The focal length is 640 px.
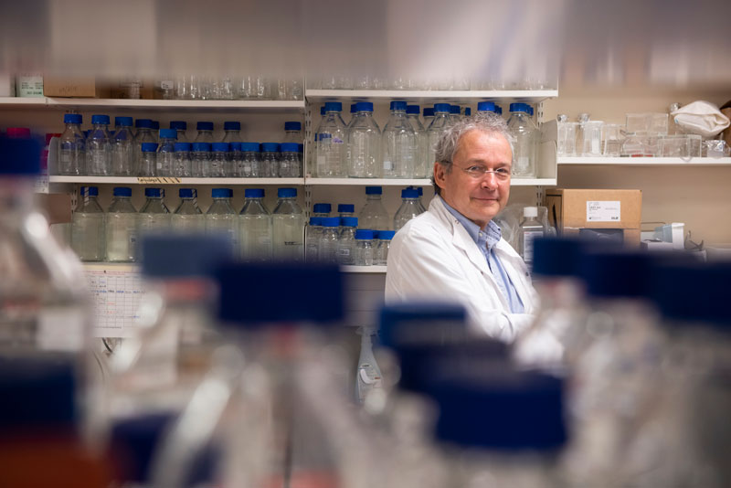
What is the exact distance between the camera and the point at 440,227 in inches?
85.7

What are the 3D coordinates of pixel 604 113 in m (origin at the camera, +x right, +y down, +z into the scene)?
(1.21, -0.66, 3.23)

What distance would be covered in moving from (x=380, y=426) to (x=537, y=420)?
4.8 inches

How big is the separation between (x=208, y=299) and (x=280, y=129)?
2861mm

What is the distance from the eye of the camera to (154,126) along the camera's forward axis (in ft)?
9.95

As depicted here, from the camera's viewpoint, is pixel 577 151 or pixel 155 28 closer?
pixel 155 28

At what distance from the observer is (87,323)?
0.39m

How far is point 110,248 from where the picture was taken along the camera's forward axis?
307 centimetres

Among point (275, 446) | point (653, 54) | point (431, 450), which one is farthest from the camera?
point (653, 54)

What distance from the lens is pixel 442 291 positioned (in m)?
1.87

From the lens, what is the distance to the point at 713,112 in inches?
118

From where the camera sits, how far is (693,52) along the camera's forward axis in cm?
82

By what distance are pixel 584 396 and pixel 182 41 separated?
652 millimetres

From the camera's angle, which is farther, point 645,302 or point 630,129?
point 630,129

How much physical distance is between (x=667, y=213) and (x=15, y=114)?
3.36 m

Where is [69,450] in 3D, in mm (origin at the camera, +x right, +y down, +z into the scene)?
(-122, 85, 263)

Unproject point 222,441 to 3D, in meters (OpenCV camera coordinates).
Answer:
(-0.07, 0.10, 0.33)

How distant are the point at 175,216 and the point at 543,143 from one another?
176 cm

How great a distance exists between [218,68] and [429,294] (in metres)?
1.10

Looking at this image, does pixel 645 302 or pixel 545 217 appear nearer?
pixel 645 302

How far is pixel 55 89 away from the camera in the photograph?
9.30 feet

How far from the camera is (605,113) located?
323 centimetres

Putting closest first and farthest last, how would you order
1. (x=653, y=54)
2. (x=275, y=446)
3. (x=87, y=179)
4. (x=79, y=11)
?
(x=275, y=446)
(x=79, y=11)
(x=653, y=54)
(x=87, y=179)
